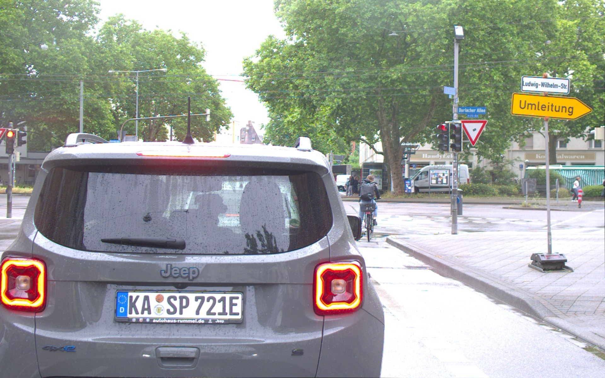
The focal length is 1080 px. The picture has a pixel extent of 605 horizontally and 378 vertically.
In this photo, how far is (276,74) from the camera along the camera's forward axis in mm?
73895

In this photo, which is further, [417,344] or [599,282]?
[599,282]

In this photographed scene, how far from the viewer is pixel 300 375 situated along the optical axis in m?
4.41

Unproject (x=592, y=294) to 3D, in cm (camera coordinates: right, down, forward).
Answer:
(360, 134, 1333)

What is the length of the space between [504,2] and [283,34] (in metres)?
16.6

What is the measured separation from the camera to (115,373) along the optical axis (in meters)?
4.30

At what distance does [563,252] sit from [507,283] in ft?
18.7

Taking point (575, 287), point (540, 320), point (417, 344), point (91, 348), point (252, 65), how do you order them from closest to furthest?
point (91, 348) < point (417, 344) < point (540, 320) < point (575, 287) < point (252, 65)

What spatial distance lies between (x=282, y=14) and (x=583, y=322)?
65615 millimetres

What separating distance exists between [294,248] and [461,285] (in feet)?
39.3

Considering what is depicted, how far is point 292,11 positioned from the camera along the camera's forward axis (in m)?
74.7

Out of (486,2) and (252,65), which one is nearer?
(486,2)

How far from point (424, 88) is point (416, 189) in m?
7.99

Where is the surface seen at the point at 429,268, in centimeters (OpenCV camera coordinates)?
(228, 146, 1908)

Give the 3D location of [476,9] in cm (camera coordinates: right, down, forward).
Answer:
(1152, -1146, 7082)

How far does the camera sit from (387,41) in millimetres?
74749

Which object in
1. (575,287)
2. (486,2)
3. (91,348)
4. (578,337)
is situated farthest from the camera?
(486,2)

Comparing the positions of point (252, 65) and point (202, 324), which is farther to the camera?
point (252, 65)

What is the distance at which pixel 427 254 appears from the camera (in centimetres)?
2126

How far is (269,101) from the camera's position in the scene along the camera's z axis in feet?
245

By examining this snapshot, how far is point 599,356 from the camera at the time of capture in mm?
9611

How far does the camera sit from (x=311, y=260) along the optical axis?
449 cm

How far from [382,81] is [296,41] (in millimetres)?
10176
